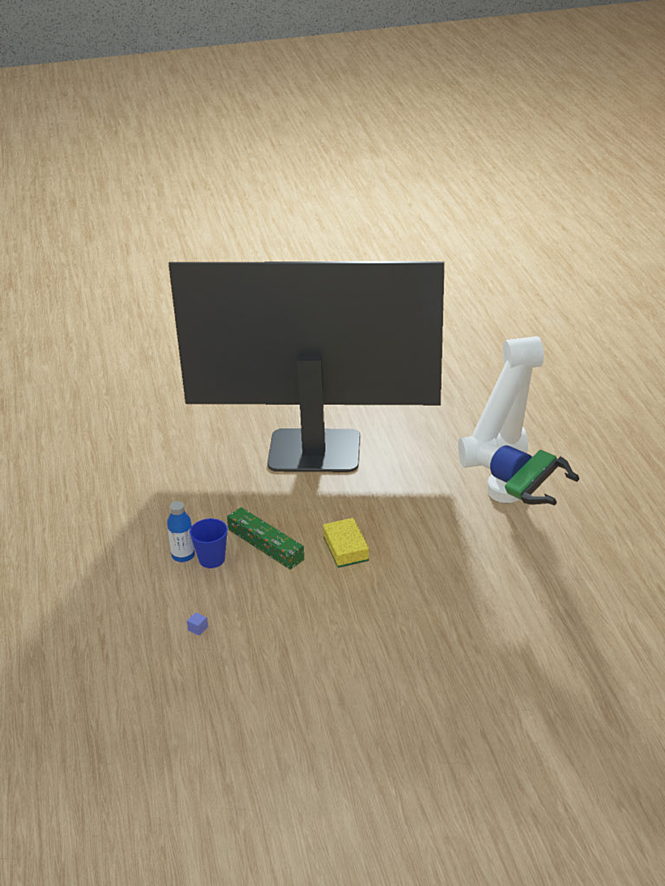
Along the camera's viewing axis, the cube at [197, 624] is 8.1 feet out.
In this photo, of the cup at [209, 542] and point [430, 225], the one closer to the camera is the cup at [209, 542].
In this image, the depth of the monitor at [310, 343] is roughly 9.2 feet.
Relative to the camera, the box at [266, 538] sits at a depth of 8.7 feet.
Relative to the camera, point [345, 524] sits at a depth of 8.8 feet.
